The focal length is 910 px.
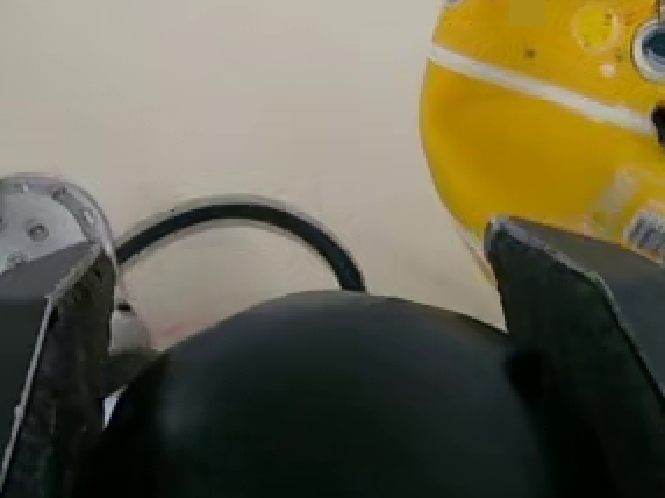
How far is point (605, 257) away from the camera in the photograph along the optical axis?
3.37 inches

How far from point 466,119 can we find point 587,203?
1.69 inches

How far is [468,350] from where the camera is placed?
0.279 ft

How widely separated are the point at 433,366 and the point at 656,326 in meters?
0.018

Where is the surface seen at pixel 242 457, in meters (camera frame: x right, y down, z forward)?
(-0.007, 0.017, 0.075)

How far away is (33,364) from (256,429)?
19mm

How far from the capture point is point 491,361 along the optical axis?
0.279ft

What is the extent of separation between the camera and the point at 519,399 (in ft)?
0.268

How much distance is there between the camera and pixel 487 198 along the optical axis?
277 mm

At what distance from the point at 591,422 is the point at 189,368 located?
35 mm

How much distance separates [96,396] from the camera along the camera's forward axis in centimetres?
8.9

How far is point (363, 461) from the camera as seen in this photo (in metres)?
0.074

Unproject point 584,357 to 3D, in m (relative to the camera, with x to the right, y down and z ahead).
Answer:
(0.021, 0.009, 0.082)

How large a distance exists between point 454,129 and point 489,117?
0.011 m

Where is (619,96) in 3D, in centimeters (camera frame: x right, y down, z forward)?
(8.2, -4.4, 27.4)

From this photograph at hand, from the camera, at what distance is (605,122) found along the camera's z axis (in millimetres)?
275

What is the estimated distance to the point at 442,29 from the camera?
285 mm

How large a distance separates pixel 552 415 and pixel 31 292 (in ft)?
0.152
